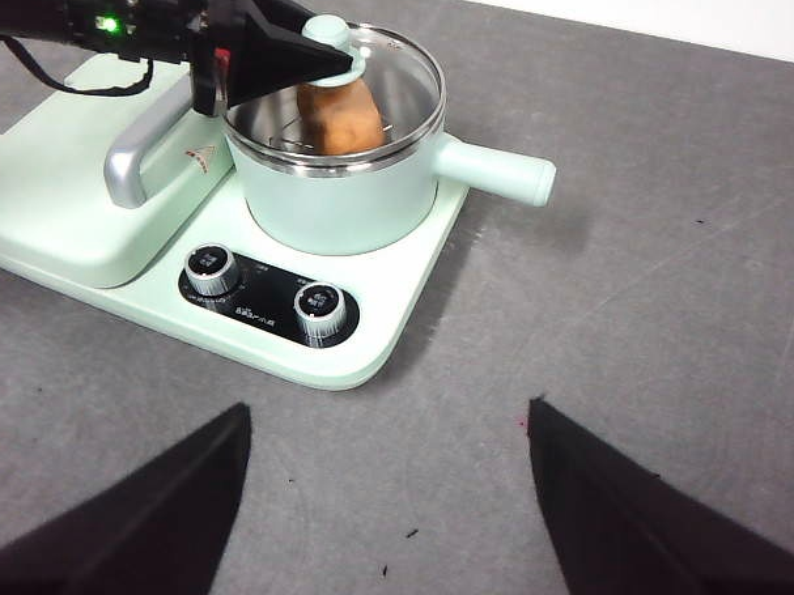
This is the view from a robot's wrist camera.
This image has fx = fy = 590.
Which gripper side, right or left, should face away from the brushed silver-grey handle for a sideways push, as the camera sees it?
right

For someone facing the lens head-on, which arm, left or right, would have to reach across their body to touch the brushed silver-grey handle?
left

